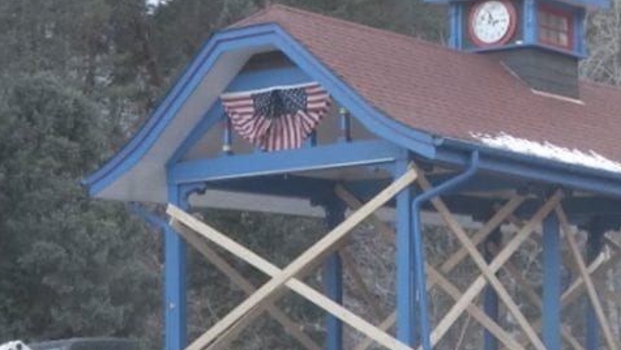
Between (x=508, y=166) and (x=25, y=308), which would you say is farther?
(x=25, y=308)

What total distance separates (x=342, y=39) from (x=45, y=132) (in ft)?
29.0

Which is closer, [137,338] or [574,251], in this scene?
[574,251]

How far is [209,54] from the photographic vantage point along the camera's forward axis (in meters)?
23.1

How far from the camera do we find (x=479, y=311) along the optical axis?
24719mm

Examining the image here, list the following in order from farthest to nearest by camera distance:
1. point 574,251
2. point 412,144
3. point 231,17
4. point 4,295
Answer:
point 231,17
point 4,295
point 574,251
point 412,144

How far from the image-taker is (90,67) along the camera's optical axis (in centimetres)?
4464

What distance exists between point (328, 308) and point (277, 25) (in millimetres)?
3758

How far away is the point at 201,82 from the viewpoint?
23487 millimetres

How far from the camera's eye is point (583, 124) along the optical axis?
26030 mm

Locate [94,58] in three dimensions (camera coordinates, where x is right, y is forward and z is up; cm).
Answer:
(-562, 4555, 304)

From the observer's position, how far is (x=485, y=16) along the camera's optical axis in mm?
27090

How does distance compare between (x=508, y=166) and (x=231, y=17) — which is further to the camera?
(x=231, y=17)

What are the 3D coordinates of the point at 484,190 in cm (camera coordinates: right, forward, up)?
(257, 2558, -22)

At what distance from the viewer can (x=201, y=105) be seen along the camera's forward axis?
2409 cm

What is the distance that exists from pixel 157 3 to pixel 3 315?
19.7m

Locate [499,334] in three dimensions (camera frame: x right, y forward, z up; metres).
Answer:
(2.68, 24.69, -2.27)

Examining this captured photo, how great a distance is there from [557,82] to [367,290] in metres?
4.43

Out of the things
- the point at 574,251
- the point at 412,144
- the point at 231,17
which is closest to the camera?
the point at 412,144

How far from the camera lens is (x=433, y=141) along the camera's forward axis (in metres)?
20.9

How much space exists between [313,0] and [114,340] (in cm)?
2411

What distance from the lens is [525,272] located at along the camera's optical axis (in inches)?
1735

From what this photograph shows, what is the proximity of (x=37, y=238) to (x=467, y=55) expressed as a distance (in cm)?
817
